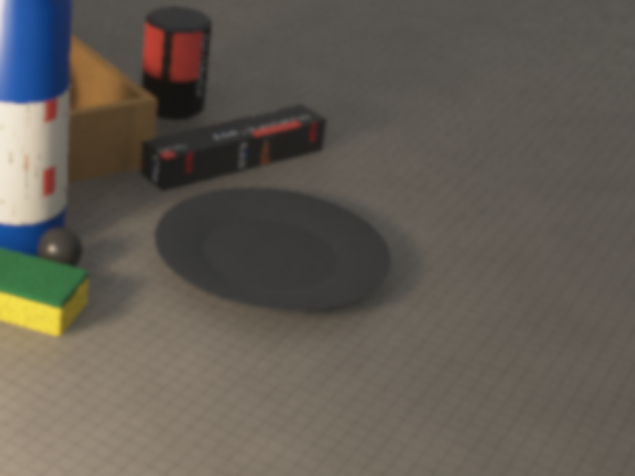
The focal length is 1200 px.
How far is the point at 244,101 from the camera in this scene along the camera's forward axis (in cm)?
140.5

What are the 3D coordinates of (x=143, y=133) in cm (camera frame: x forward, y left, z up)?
(121.0, 17.5, 10.7)

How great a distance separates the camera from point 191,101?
1332 millimetres

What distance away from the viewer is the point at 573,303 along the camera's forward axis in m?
1.114

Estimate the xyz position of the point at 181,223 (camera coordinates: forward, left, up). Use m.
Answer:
(1.119, 0.126, 0.014)

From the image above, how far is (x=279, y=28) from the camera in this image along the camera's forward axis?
5.337 feet

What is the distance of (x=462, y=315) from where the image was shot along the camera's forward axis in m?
1.071

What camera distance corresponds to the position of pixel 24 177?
1.003 m

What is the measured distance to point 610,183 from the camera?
4.373 ft

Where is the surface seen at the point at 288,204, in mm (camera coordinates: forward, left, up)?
(1179, 29, 33)

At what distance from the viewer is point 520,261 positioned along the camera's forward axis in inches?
45.89

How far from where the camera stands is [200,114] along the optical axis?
1.360 m
